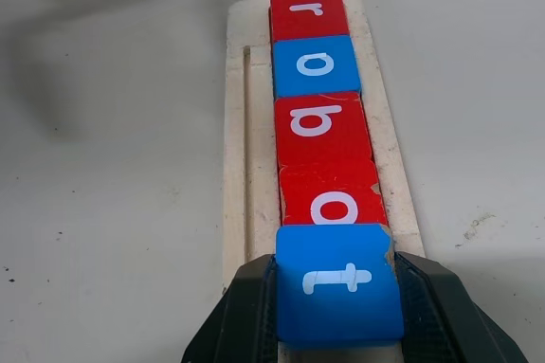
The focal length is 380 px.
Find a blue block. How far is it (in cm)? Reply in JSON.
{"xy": [327, 310], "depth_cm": 8.7}
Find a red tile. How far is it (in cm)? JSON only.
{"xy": [298, 19], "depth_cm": 15.5}
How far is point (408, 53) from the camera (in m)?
0.155
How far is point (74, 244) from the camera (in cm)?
12.4
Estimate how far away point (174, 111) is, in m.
0.147
